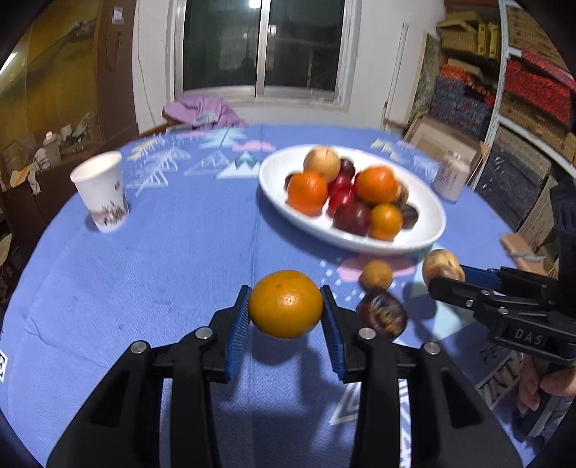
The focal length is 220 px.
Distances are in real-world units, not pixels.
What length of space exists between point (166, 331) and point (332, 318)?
13.1cm

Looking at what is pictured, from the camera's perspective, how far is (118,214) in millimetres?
220

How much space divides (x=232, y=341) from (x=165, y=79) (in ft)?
4.839

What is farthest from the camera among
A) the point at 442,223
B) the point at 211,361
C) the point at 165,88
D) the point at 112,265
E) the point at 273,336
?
the point at 165,88

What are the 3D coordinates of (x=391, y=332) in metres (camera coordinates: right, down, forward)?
(0.080, 0.071, 0.141)

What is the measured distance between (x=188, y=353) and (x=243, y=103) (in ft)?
4.672

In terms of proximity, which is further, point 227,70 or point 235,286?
point 227,70

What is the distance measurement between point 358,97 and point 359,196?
138.7cm

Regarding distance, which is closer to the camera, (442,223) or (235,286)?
(235,286)

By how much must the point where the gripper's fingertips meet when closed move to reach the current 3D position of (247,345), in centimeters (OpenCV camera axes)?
(-2.7, 4.4, 1.5)

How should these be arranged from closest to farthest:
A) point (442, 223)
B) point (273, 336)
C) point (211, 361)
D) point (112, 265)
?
point (211, 361) < point (273, 336) < point (112, 265) < point (442, 223)

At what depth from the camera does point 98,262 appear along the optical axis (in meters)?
0.179

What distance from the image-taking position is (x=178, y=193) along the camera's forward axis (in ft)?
0.947

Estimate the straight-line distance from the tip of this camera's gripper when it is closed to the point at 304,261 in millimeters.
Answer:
84

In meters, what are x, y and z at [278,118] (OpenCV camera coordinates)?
(-0.040, -0.755, 1.263)

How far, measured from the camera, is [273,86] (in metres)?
1.217

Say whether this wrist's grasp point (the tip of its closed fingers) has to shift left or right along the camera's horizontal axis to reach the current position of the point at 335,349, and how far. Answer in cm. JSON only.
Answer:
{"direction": "right", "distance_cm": 2.0}

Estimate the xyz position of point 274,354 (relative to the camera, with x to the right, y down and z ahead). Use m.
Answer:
(-0.008, 0.084, 0.142)

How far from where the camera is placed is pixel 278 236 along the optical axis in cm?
23.5

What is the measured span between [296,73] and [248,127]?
1044mm

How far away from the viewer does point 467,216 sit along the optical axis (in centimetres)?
31.8

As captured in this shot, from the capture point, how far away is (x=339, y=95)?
1.282 metres

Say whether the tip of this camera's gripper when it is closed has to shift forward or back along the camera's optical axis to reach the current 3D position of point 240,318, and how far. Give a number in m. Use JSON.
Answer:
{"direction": "back", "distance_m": 0.037}

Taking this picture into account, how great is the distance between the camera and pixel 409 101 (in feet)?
3.962

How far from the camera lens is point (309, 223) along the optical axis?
0.638 ft

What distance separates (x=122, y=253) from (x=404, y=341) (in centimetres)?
29.0

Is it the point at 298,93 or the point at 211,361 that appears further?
the point at 298,93
